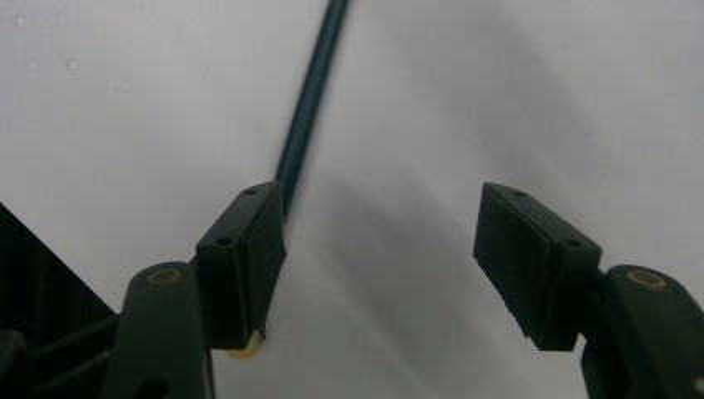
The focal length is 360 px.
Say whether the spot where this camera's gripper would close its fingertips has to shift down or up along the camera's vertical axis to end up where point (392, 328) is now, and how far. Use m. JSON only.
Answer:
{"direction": "down", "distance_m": 0.040}

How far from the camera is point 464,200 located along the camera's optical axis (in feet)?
0.42

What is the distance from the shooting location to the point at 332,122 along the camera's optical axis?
12.4 cm

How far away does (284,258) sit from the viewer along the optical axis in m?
0.13

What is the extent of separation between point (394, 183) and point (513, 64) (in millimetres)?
56

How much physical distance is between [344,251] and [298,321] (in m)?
0.03

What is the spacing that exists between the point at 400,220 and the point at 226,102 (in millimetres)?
74

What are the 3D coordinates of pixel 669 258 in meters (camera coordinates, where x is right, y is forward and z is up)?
(0.114, 0.128, -0.021)

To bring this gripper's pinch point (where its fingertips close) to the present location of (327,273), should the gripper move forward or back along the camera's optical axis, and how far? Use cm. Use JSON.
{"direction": "forward", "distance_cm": 2.1}

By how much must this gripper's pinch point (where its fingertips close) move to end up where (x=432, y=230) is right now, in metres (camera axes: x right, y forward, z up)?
(0.020, 0.017, -0.002)

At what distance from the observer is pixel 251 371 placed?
0.14 m

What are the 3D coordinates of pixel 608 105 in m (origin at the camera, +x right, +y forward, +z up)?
(0.086, 0.120, 0.032)

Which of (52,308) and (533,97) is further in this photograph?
(52,308)

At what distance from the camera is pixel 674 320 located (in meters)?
0.06

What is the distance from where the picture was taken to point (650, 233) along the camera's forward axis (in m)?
0.13

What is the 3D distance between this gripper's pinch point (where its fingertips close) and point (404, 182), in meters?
0.02

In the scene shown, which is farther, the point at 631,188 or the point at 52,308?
the point at 52,308

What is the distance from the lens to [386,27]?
0.12m

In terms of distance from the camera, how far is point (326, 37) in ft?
0.39

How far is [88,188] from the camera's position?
0.432ft

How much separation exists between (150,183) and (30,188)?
0.05m

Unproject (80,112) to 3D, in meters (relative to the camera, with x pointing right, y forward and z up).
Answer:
(-0.096, 0.127, 0.032)

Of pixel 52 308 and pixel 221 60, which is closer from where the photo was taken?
pixel 221 60

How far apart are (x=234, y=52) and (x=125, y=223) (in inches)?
2.94

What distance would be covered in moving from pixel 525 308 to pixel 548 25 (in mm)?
92
